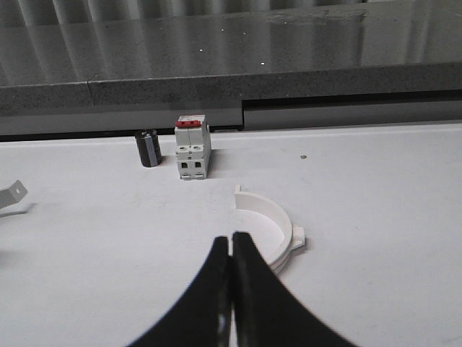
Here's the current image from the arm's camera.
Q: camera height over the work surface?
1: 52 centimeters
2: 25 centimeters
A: 2
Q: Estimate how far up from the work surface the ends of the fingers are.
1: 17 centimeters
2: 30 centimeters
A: 1
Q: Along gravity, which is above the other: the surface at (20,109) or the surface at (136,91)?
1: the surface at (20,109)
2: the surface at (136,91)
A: 2
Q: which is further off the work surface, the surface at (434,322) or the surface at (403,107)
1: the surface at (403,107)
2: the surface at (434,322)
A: 1
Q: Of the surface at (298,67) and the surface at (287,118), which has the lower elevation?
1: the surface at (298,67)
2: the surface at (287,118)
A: 2
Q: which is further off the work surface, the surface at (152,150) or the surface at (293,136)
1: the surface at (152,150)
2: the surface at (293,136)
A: 1
